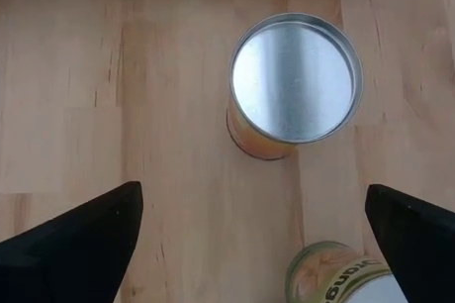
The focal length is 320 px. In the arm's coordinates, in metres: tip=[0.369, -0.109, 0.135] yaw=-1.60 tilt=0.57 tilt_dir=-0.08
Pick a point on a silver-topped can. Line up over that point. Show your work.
Silver-topped can: at (295, 78)
Spot straight below the gripper: (241, 211)
Offset right in the picture ≈ 0.022 m
Offset up in the picture ≈ 0.063 m
Picture right, in the arm's axes = (cos(yaw), sin(yaw)) = (cos(-1.60), sin(-1.60)) = (-0.029, -1.000)
Picture up, in the arm's axes = (-sin(yaw), cos(yaw)) = (1.000, -0.029)
Move = offset right · picture right + offset up · picture up = 0.022 · (-0.029, -1.000) + 0.063 · (1.000, -0.029) = (0.062, -0.024) m
New position = tip + move = (0.369, -0.109) + (0.062, -0.024) = (0.431, -0.133) m
Length of the move = √(0.062² + (-0.024)²) = 0.066 m
Lined up before the move (within 0.02 m)? 0.066 ≥ 0.02, so no
